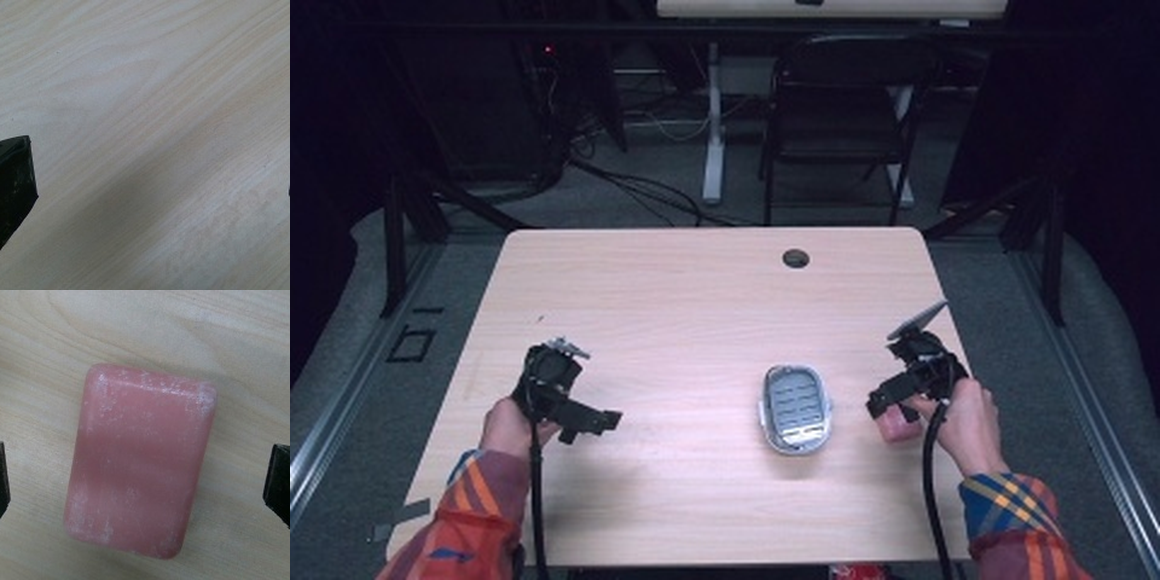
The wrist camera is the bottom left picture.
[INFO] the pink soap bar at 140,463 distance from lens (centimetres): 10
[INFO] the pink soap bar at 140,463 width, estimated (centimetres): 5
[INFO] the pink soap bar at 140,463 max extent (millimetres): 73
